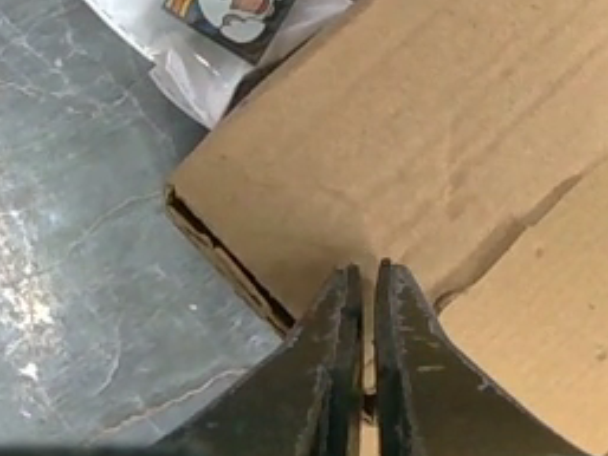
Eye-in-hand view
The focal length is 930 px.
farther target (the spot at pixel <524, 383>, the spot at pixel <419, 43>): spot at pixel <524, 383>
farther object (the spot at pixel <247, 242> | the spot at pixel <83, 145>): spot at pixel <83, 145>
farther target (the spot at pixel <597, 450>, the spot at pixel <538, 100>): spot at pixel <597, 450>
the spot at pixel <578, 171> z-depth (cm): 15.8
